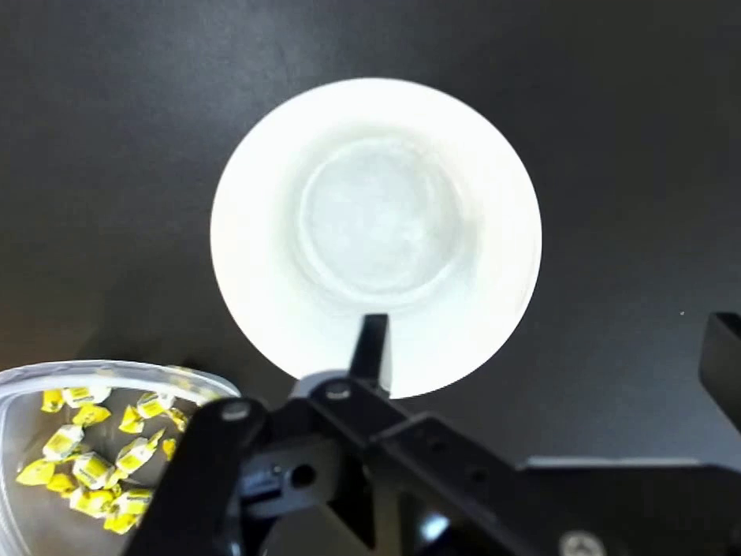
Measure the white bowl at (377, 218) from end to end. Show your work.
Physical size: about 16.3 cm
Opposite edges: (213, 203), (538, 266)
Apparent size = sqrt((538 - 213)^2 + (266 - 203)^2) = 331 px
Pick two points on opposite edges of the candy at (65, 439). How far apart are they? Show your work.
Physical size: about 2.9 cm
Opposite edges: (48, 459), (78, 426)
Apparent size = sqrt((78 - 48)^2 + (459 - 426)^2) = 45 px
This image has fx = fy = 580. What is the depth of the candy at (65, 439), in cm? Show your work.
Distance from the camera = focal length * physical size / apparent size = 580 * 2.9 / 45 = 37.4 cm
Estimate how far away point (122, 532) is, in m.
0.415
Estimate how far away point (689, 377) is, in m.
0.411
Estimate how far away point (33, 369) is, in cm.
33.5
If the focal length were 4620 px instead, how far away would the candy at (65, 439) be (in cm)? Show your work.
Distance from the camera = focal length * physical size / apparent size = 4620 * 2.9 / 45 = 297.7 cm
